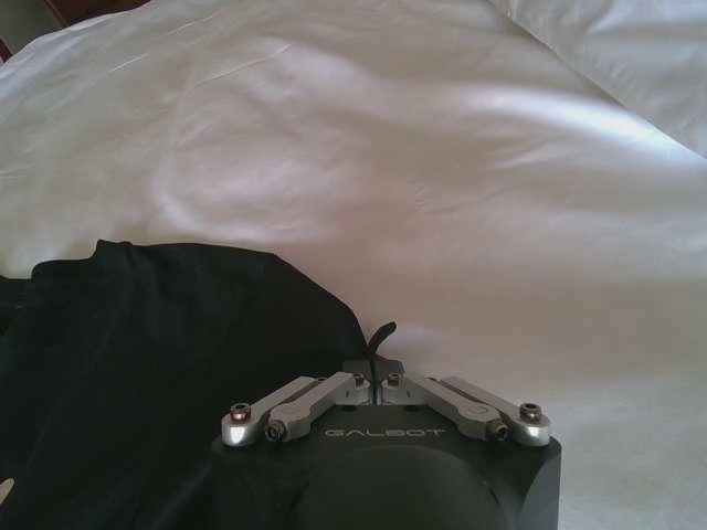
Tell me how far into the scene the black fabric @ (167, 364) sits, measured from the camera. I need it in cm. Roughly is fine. 27 centimeters or so.
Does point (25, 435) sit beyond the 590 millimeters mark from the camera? No
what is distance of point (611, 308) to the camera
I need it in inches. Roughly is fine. I'd say 8 inches.
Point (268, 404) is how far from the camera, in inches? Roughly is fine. Approximately 5 inches.
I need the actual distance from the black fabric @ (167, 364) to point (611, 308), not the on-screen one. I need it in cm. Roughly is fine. About 25 centimeters.
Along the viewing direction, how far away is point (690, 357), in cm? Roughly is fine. 18 centimeters, roughly.
